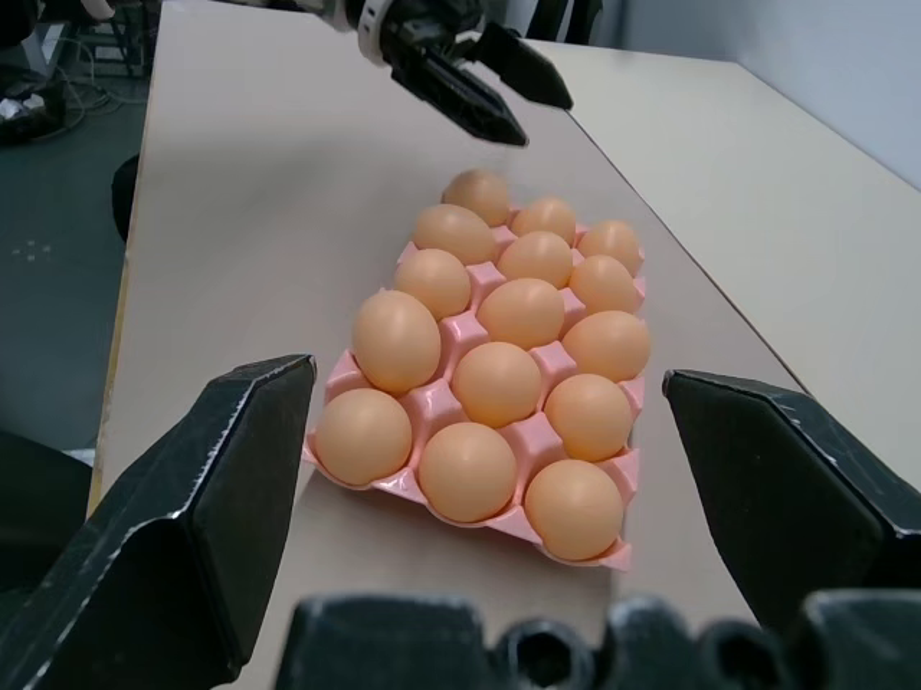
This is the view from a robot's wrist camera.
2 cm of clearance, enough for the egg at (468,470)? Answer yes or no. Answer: no
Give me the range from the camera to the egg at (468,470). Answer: Approximately 21.7 cm.
